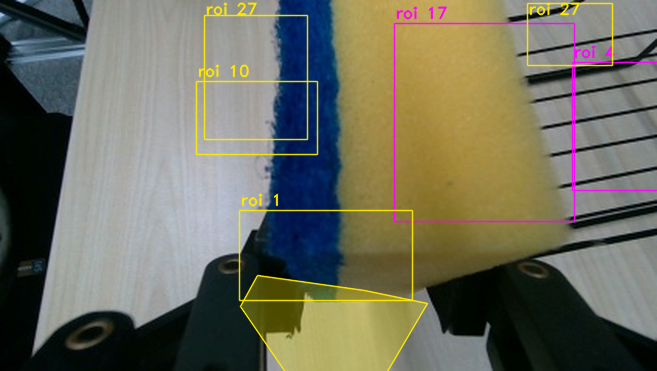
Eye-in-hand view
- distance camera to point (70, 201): 224mm
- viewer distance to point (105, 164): 234mm
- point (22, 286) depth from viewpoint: 302mm
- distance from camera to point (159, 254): 208mm
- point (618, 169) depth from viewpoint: 213mm
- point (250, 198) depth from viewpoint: 219mm
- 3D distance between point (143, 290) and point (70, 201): 84mm
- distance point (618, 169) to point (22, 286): 481mm
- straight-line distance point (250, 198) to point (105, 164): 108mm
